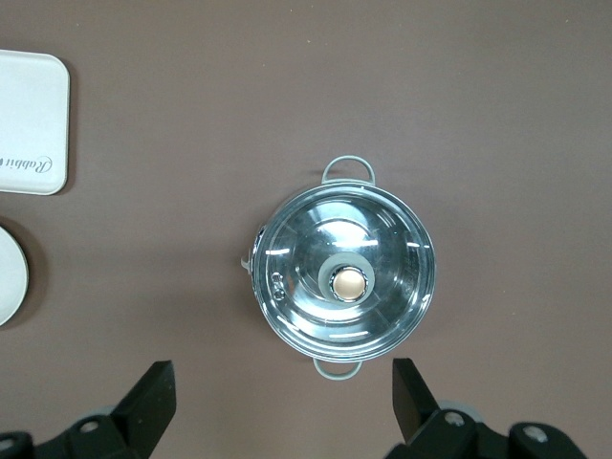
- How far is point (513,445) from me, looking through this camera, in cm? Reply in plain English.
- The distance from the camera to point (513,445) is 9.6 centimeters.
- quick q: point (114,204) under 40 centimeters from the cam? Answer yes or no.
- No
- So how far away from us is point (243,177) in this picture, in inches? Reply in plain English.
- The distance from the camera to point (243,177) is 23.8 inches.
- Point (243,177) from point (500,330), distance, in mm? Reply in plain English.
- A string stretched from point (243,177) to point (500,330) would measure 507 millimeters.
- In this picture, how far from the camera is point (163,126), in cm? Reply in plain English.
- The camera sees point (163,126) at a depth of 59.5 centimeters.
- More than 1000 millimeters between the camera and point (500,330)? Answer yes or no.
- No
